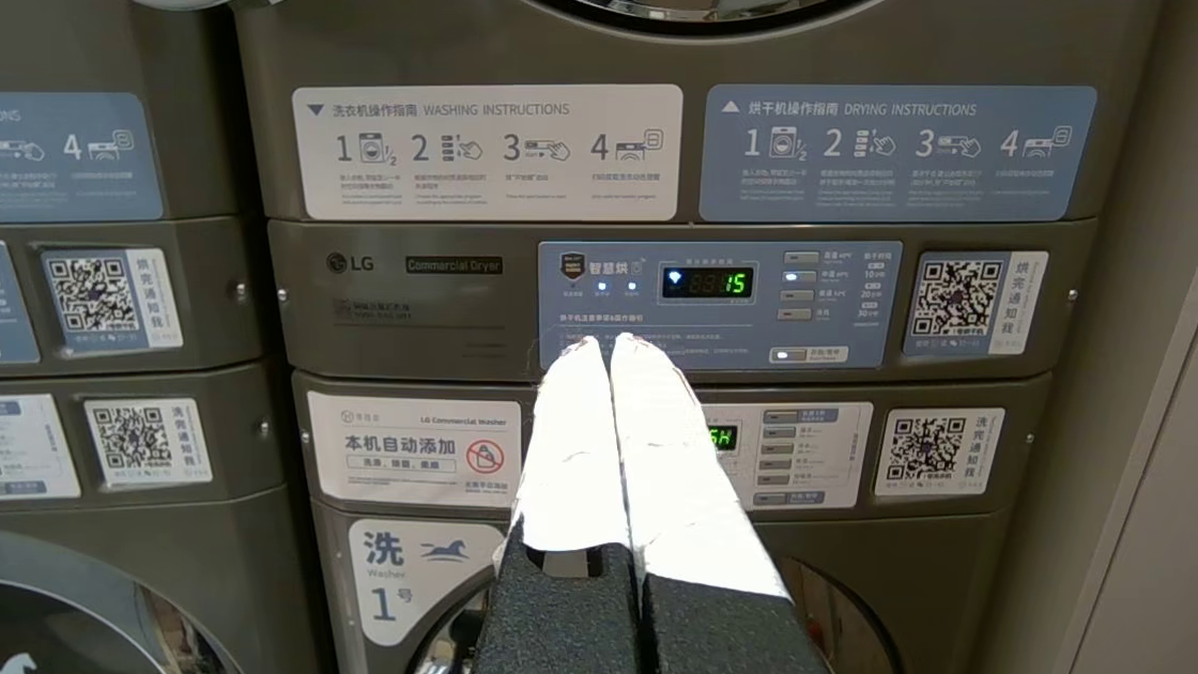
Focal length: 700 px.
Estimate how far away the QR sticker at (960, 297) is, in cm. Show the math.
Real span ≈ 6.6 cm
Edges: (916, 296), (996, 298)
Span in the image = sqrt((996 - 916)^2 + (298 - 296)^2) = 80 px
Depth = focal length * real span / span in the image = 700 * 6.6 / 80 = 57.8 cm
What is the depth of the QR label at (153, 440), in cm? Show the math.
Real span ≈ 9.6 cm
Edges: (95, 443), (203, 439)
Span in the image = sqrt((203 - 95)^2 + (443 - 439)^2) = 108 px
Depth = focal length * real span / span in the image = 700 * 9.6 / 108 = 62.2 cm
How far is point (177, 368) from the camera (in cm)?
61.0
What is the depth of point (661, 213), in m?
0.522
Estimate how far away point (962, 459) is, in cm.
61.8
